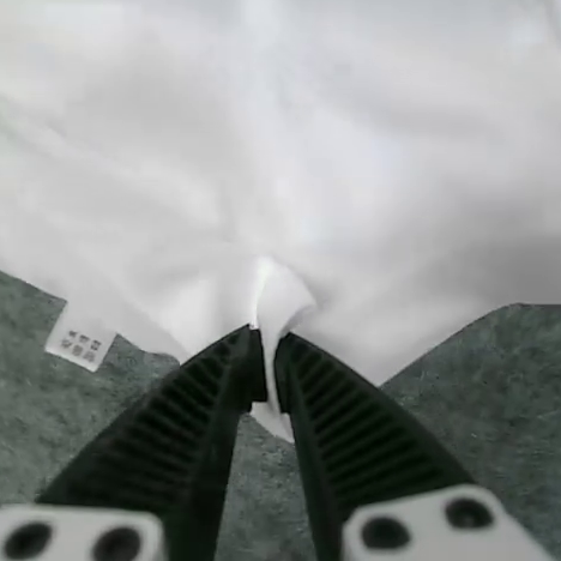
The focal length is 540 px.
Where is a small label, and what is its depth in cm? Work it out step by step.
Location: (80, 343)
Endpoints: (54, 324), (107, 352)
Size in pixels = √((107 − 54)² + (352 − 324)²) = 60 px
True size ≈ 2.0 cm
Depth = focal length × true size / size in pixels = 540 × 2.0 / 60 = 18.0 cm
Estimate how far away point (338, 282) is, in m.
0.158
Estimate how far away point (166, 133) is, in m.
0.142
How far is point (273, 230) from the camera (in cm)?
15.3
